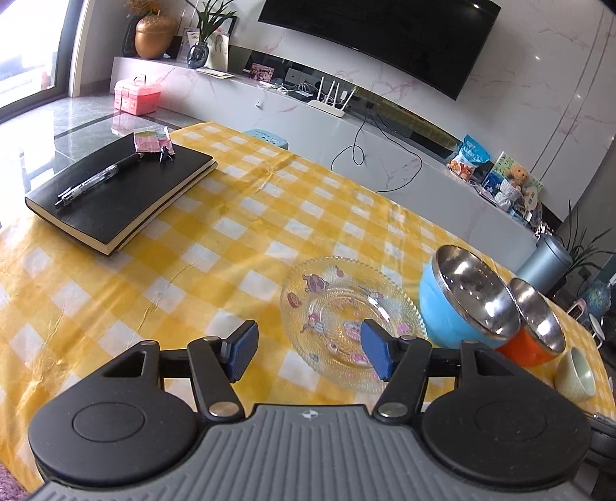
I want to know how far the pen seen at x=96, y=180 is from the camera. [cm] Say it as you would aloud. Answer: Twenty-three centimetres.
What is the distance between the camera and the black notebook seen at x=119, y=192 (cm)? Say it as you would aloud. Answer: Twenty-four centimetres.
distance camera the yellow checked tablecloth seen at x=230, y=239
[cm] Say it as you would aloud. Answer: Twenty-nine centimetres.
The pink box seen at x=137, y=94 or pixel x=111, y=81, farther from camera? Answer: Pixel x=111, y=81.
